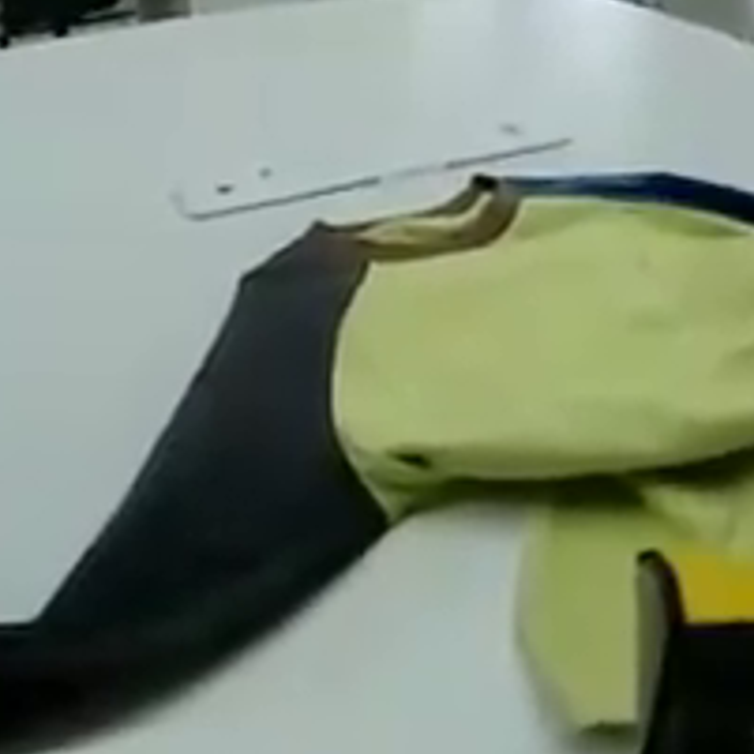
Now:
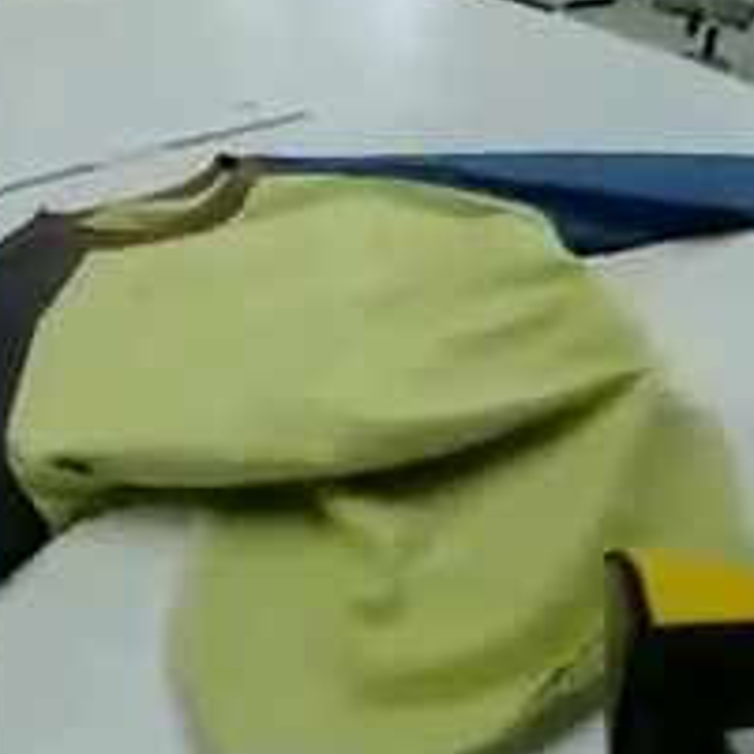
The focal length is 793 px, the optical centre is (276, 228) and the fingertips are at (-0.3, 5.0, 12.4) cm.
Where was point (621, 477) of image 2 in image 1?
out of view
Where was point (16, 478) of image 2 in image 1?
[355, 471]
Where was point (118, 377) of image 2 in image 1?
[434, 379]
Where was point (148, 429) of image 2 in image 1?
[479, 426]
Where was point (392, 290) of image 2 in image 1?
[667, 303]
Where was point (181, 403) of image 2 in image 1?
[504, 403]
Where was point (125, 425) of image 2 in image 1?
[455, 423]
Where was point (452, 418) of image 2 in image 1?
out of view
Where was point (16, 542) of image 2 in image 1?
[355, 532]
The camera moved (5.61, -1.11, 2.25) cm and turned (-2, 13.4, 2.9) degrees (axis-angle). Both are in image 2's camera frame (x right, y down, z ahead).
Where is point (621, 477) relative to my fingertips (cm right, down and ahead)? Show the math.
In image 1: out of view, so can't triangulate
Depth by eye: about 22.1 cm
Right of the camera: about 10.7 cm
Down from the camera: about 7.7 cm
From the fingertips = (right, down, depth) - fingertips = (10.7, 7.7, 22.1) - (-0.3, 5.0, 12.4) = (11.0, 2.7, 9.7) cm
Would closing now pinch that exact spot? no
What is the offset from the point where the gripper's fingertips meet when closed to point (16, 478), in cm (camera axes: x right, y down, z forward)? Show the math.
In image 1: (355, 471)
Lens distortion: too large to triangulate
Depth by eye: about 25.2 cm
Right of the camera: about -8.9 cm
Down from the camera: about 8.6 cm
From the fingertips = (right, down, depth) - fingertips = (-8.9, 8.6, 25.2) - (-0.3, 5.0, 12.4) = (-8.6, 3.6, 12.8) cm
Would closing now pinch that exact spot? no
